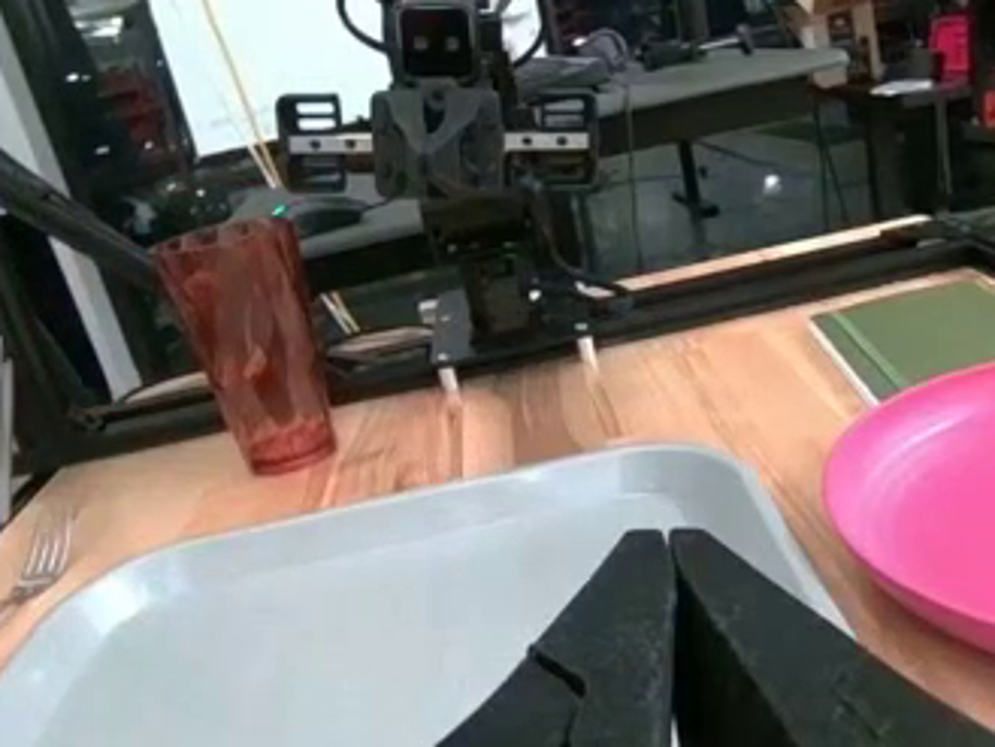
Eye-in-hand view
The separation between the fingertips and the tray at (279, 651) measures 38 cm.
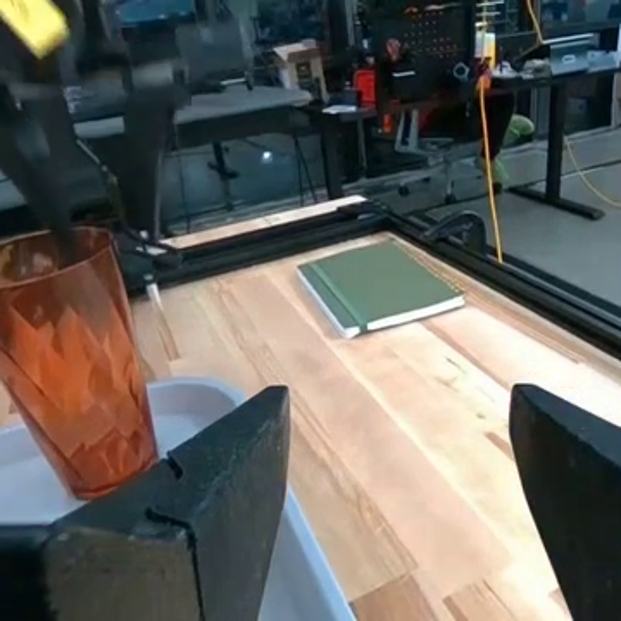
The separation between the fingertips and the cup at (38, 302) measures 25 cm.
